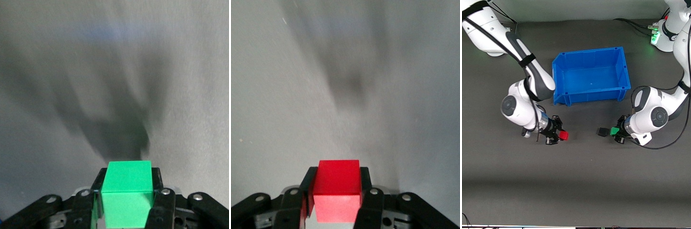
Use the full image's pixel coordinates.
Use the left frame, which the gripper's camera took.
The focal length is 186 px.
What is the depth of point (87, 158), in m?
0.183
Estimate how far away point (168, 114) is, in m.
0.157
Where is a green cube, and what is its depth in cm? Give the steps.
Position in the image: (128, 199)
Endpoints: (100, 195), (153, 194)
Span in the image = √((153 − 100)² + (195 − 194)²) = 53 px
Physical span ≈ 3.5 cm
Distance = focal length × physical span / span in the image = 186 × 3.5 / 53 = 12.3 cm
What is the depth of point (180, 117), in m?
0.158
